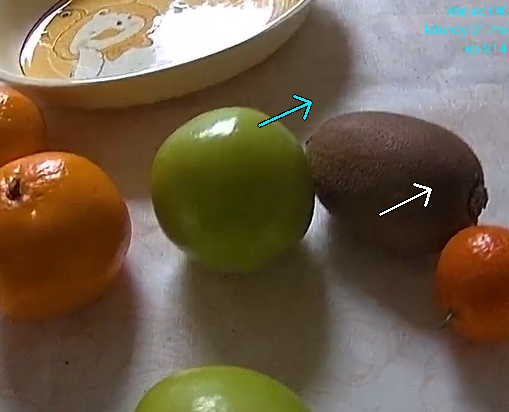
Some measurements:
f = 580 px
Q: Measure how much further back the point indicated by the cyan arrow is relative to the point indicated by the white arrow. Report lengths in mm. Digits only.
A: 84
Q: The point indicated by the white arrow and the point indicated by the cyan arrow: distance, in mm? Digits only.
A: 99
